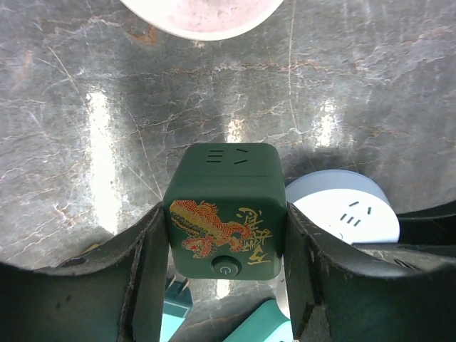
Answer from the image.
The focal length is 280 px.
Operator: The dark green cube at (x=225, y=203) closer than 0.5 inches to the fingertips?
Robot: no
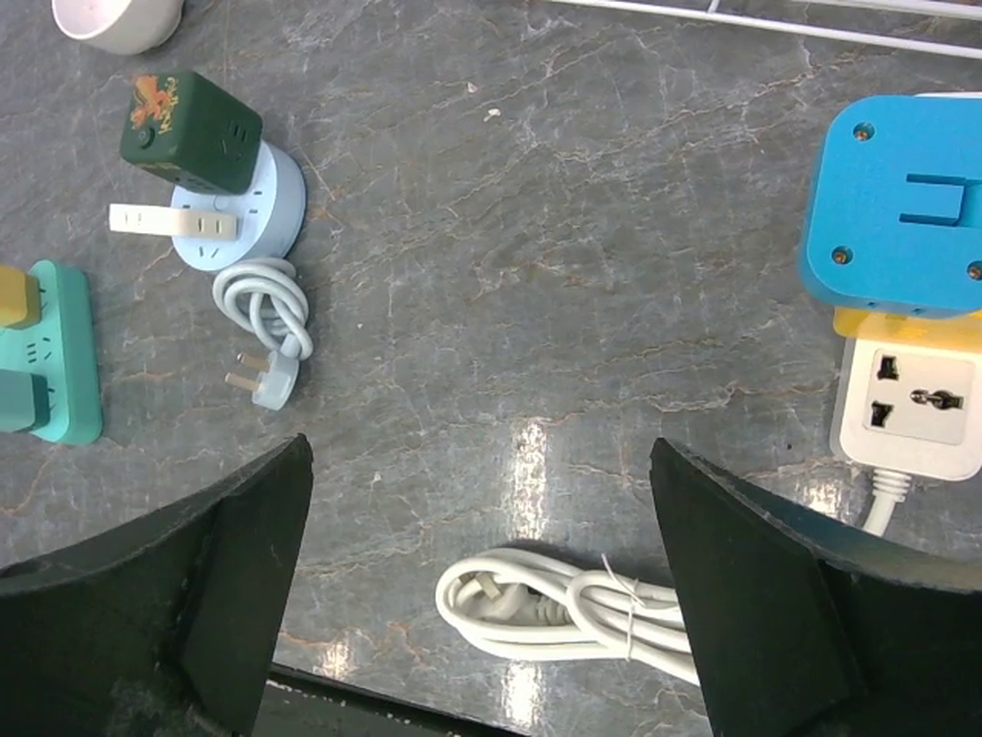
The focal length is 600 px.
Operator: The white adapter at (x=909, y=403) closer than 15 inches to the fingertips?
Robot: yes
